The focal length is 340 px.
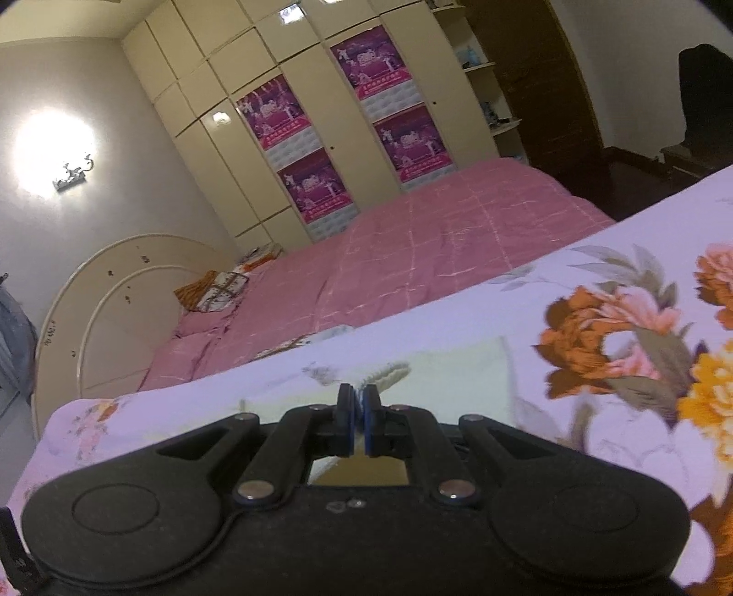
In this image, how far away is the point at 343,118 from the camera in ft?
6.77

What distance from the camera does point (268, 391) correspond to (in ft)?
1.22

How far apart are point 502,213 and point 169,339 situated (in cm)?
169.7

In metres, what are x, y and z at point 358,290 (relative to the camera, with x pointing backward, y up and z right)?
(-1.103, 0.075, -0.007)

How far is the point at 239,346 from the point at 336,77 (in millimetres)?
1849

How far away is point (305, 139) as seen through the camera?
215.6 cm

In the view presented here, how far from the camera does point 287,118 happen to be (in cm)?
207.0

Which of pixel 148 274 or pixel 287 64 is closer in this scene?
pixel 148 274

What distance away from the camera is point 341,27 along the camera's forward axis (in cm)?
167.7

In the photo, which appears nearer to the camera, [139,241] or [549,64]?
[139,241]

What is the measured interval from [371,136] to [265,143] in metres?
0.76

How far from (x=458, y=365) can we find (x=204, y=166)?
2.65 metres

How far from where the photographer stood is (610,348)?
202 mm

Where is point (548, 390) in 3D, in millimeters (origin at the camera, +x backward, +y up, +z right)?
(-211, -54, 133)

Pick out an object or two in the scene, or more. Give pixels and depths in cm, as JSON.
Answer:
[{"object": "garment", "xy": [458, 366], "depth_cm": 26.3}]

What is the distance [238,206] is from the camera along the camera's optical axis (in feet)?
7.99

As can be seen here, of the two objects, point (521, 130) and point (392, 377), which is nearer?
point (392, 377)

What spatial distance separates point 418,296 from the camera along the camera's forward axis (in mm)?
914
